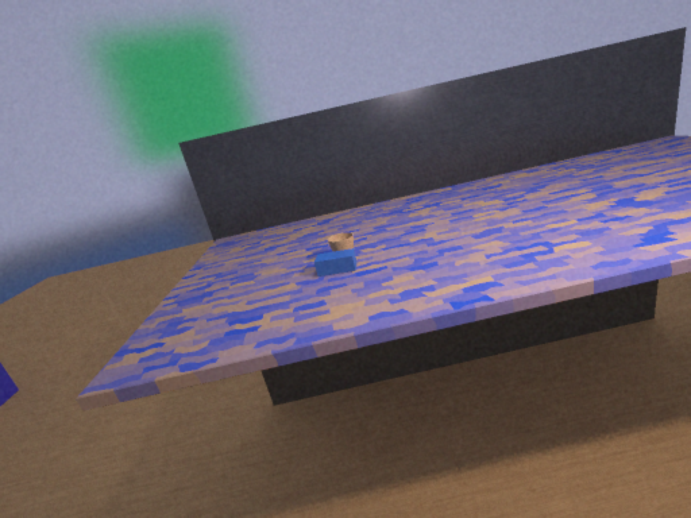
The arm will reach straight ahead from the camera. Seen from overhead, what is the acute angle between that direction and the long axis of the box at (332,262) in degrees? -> 79 degrees
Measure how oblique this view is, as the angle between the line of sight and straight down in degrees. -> 69 degrees
